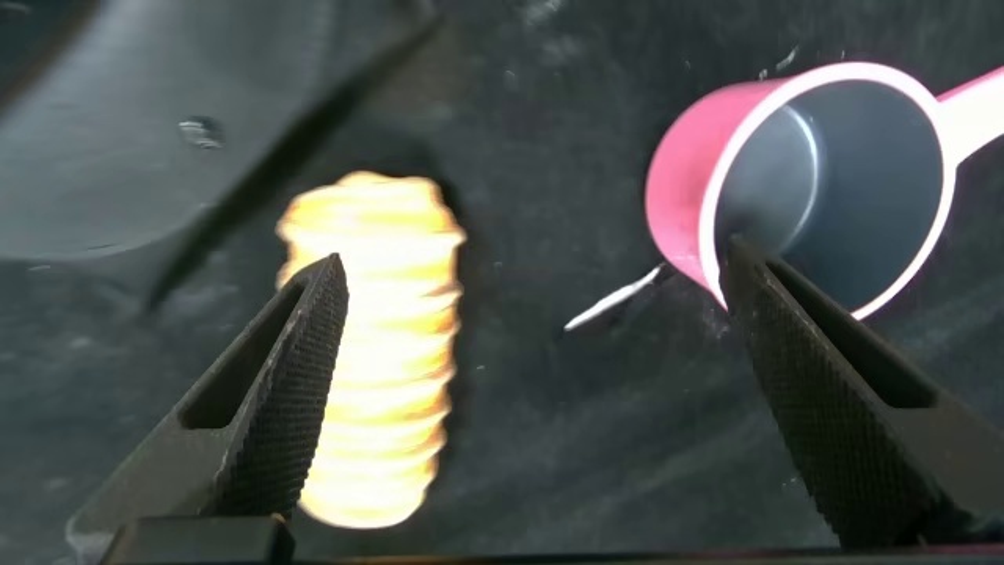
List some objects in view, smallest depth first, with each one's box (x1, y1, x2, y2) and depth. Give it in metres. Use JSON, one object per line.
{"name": "yellow ridged object", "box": [278, 173, 464, 529], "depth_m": 0.184}
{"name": "pink measuring cup", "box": [646, 63, 1004, 319], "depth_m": 0.194}

